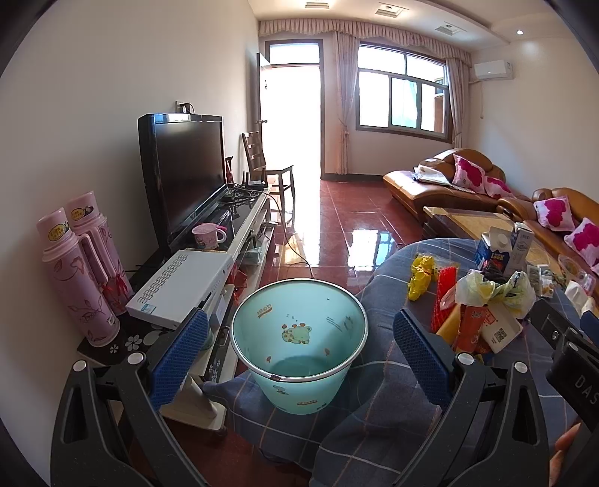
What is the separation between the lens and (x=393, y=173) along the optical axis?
259.6 cm

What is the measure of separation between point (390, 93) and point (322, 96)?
1.158m

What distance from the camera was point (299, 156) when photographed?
11.654 ft

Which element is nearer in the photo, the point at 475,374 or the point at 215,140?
the point at 475,374

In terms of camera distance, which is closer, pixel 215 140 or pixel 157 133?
pixel 157 133

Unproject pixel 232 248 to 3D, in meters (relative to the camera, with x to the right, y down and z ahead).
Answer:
(-0.269, 0.007, 0.903)

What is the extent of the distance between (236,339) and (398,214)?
2.474 m

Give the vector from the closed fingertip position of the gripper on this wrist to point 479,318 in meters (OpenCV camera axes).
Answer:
(0.233, 0.059, 0.092)

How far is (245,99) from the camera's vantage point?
2.254m

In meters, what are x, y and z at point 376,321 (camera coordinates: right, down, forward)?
(0.120, 0.118, 0.335)

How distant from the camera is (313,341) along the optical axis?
20.06 inches

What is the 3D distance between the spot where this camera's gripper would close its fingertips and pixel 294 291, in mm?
329

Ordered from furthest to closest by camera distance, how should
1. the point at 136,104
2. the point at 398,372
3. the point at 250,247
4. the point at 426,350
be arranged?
the point at 250,247 > the point at 136,104 > the point at 398,372 > the point at 426,350

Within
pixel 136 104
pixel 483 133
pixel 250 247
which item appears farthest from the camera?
pixel 483 133

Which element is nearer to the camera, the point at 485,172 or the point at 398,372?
the point at 398,372

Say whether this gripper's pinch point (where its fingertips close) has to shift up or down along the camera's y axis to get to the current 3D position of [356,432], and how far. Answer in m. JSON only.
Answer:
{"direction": "down", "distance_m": 0.225}

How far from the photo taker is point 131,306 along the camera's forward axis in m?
0.508

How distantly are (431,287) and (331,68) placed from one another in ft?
12.149

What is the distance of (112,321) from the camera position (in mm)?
462

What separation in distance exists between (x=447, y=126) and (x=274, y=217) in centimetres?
355.0

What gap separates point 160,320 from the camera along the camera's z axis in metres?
0.496

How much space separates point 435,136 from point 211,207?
392.0cm

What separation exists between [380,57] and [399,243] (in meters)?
3.198

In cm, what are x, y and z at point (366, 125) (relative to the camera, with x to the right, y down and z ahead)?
(108.4, -196.0, 327.6)

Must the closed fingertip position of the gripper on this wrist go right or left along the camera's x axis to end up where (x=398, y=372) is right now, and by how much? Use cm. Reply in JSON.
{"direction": "right", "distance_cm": 12.8}

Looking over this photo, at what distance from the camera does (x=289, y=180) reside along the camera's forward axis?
2696 millimetres

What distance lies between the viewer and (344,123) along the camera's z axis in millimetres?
3206
